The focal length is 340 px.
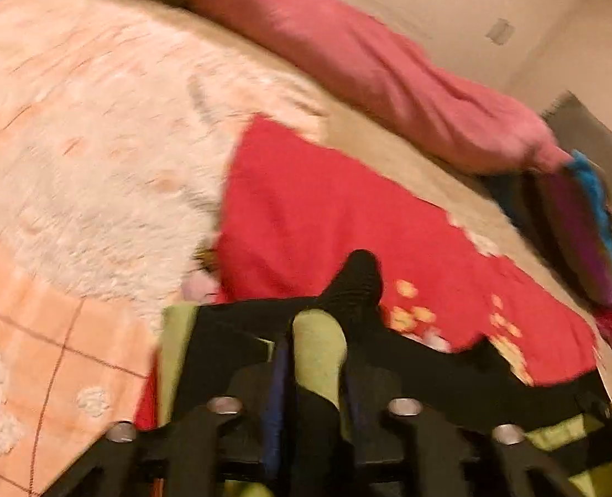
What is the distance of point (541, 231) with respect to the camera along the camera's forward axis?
2.279 feet

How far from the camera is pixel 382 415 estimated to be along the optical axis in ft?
0.249

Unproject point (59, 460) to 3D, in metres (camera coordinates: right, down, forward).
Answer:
(-0.117, 0.098, 0.105)

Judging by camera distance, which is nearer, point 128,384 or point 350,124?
point 128,384

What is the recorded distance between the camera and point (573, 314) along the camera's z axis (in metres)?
0.563

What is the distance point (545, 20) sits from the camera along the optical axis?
174.8 centimetres

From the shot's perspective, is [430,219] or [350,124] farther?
[350,124]

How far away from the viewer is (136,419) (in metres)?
0.138

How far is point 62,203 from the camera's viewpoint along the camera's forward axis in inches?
7.45

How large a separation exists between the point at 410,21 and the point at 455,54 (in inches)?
17.53

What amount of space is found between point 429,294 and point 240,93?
0.339m

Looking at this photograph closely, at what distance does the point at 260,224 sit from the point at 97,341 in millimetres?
132

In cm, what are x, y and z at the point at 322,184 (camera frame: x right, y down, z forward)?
(1.6, -6.2, 32.3)

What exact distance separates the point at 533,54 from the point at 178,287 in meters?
3.092

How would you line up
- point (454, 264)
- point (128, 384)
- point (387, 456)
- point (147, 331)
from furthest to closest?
point (454, 264) > point (147, 331) > point (128, 384) > point (387, 456)

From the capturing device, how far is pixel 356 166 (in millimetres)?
390

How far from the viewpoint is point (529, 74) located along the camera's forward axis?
2.111 m

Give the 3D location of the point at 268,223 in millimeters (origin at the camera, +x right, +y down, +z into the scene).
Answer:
(-27, -18, 241)

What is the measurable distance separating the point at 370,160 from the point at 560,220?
0.529m

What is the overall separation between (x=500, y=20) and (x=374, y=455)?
2905mm

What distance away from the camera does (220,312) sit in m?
0.178

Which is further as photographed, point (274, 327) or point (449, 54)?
point (449, 54)

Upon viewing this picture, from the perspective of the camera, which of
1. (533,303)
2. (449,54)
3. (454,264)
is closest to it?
(454,264)
